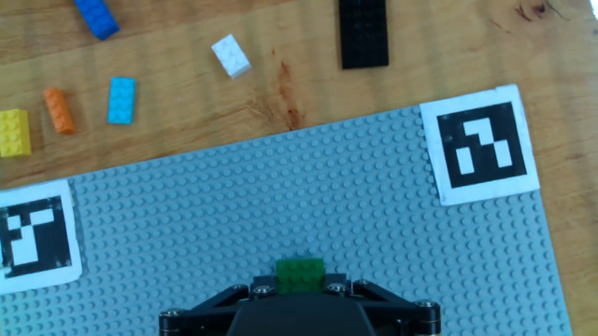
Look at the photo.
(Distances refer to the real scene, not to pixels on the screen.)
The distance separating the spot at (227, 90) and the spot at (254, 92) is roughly 1.9 centimetres.
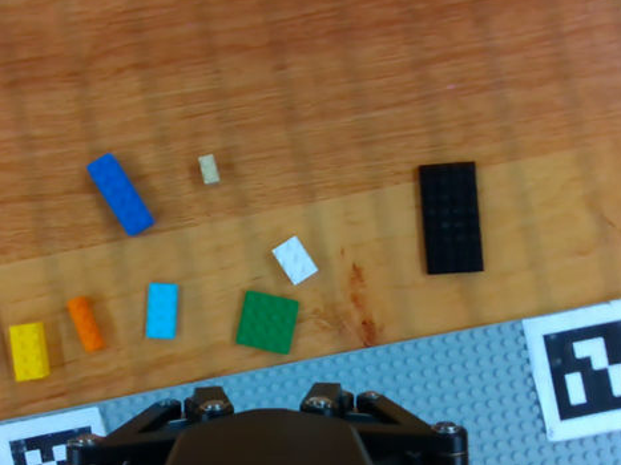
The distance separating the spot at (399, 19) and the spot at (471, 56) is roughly 4.6 centimetres.
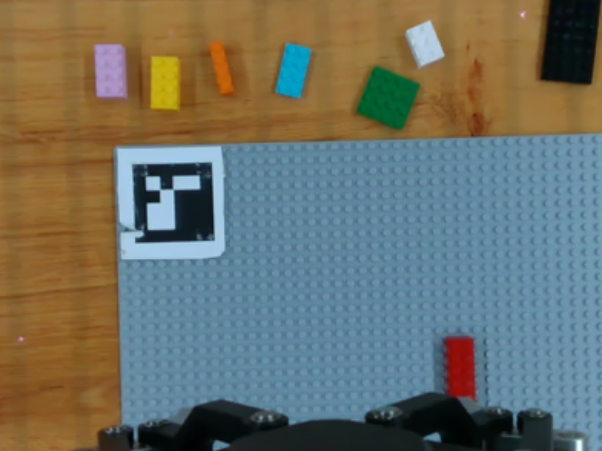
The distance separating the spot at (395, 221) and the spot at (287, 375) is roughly 11.7 centimetres.
